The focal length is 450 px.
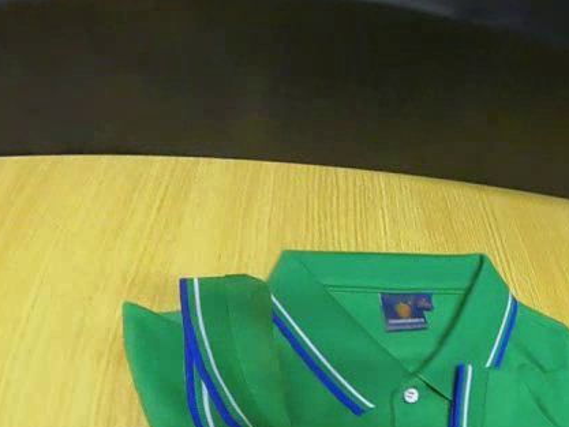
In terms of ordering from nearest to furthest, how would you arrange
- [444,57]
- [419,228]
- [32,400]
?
[32,400] < [444,57] < [419,228]

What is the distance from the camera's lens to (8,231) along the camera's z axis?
0.30 meters

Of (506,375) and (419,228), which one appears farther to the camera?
(419,228)

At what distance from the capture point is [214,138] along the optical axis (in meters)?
0.33

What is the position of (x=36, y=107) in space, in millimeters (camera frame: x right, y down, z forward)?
(-192, -104, 297)

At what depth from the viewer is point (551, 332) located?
0.25 meters

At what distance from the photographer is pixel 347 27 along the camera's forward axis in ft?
0.80

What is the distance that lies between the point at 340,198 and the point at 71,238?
205 mm

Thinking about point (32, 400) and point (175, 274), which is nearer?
point (32, 400)

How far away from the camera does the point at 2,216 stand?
1.016ft

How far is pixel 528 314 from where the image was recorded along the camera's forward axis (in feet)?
0.84

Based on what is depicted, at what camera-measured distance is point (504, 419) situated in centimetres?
20.3

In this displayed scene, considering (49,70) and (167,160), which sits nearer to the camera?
(49,70)

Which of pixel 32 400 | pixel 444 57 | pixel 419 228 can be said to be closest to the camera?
pixel 32 400

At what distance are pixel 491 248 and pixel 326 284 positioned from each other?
137 mm

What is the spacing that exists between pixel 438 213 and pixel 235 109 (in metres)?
0.18

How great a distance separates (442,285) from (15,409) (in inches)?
11.37

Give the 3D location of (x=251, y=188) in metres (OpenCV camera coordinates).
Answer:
(-0.025, -0.022, 0.335)

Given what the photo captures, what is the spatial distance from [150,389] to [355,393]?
0.11m

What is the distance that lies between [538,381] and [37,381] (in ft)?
1.02

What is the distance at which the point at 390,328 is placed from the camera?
0.25m

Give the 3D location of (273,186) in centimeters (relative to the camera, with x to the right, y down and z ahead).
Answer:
(-0.8, -2.4, 33.7)

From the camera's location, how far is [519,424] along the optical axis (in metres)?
0.20
